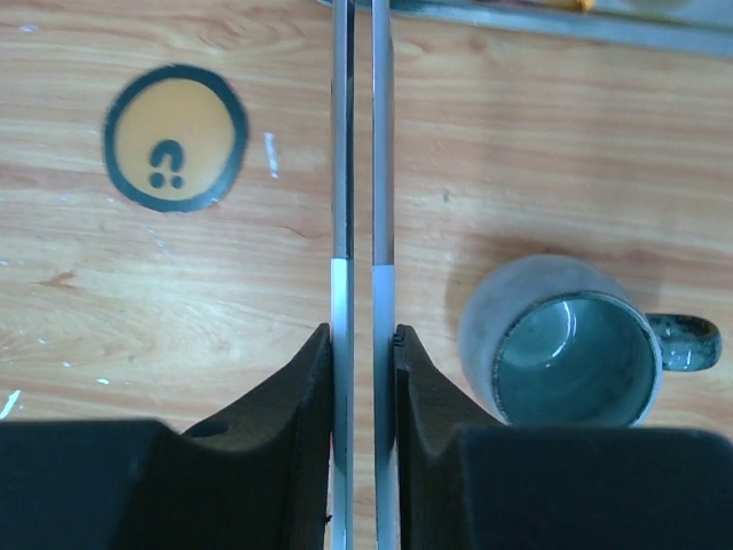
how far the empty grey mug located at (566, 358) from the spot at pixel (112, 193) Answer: ~30 cm
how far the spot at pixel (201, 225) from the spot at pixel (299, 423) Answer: ~25 cm
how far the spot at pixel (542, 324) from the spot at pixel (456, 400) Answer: ~23 cm
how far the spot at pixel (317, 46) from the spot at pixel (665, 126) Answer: ~21 cm
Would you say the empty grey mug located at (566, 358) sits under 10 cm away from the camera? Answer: Nope
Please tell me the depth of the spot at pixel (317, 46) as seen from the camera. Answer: ~28 cm
